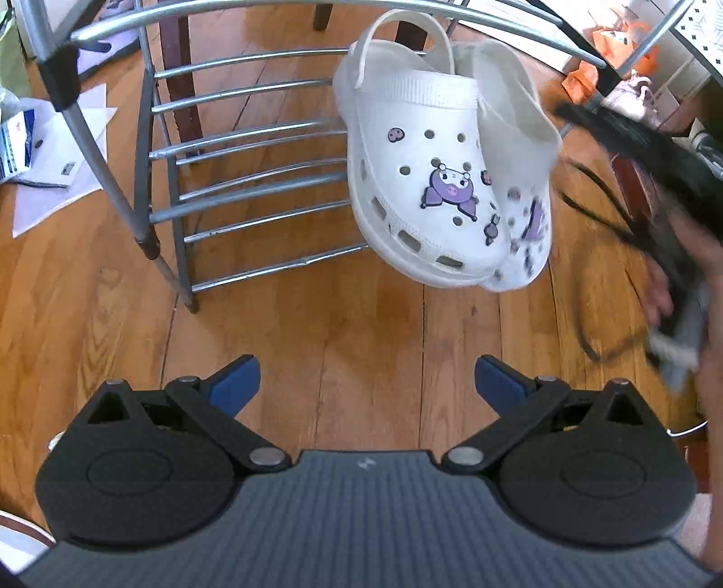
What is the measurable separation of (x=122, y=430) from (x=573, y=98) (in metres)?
1.42

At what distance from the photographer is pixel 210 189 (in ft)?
1.58

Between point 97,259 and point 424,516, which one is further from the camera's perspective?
point 97,259

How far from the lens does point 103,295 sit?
1.263ft

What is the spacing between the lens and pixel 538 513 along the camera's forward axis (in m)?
0.04

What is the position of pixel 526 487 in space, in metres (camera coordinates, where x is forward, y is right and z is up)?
(0.048, 0.029, -0.036)

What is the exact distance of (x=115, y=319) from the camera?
38.1 cm

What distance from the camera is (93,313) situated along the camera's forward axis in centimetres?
37.2

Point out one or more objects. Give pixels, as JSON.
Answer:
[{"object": "small box", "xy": [45, 149]}, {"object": "pink shoe", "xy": [633, 94]}, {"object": "metal shoe rack", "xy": [253, 180]}]

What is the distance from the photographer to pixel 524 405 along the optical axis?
3.11 inches

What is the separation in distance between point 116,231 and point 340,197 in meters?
0.38

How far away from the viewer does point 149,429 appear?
61 mm

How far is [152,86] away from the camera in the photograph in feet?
0.88

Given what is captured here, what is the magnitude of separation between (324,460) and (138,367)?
1.447 feet

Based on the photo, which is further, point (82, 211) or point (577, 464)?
point (82, 211)

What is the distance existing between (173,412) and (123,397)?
0.052ft

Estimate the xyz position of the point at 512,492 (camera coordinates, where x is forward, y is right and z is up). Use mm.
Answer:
(48, 26, -36)
